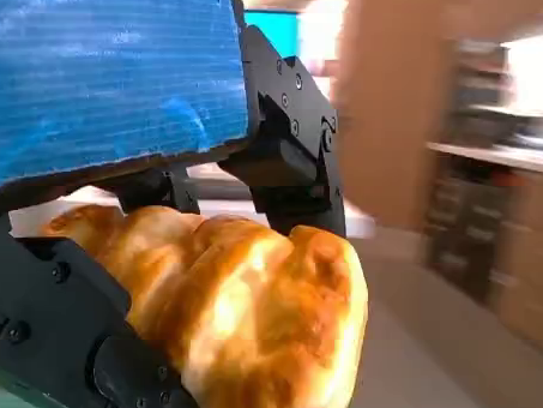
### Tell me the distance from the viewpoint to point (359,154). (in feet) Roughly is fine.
Roughly 13 feet.

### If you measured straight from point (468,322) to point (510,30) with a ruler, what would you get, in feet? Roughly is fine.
Roughly 5 feet.

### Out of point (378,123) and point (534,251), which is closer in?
Point (534,251).

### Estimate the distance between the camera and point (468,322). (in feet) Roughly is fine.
Roughly 8 feet.

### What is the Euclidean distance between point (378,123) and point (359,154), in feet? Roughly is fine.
Roughly 1 foot.

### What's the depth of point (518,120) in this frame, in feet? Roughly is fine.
Roughly 9 feet.

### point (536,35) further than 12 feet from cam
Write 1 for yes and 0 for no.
0

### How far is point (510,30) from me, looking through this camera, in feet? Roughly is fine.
Roughly 9 feet.

